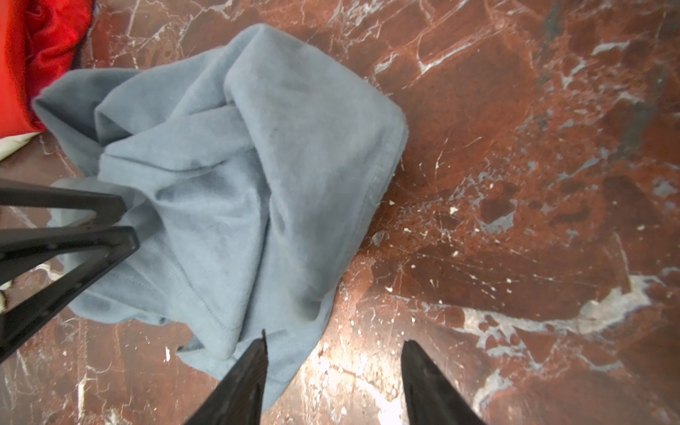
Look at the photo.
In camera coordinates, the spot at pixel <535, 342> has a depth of 5.1 inches.
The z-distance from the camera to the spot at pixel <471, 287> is 5.6 inches.
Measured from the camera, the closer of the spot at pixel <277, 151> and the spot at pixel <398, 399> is the spot at pixel <277, 151>.
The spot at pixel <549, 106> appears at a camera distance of 5.3 inches.
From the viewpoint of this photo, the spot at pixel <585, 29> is 5.2 inches away.
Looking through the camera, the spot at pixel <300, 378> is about 6.8 inches away.
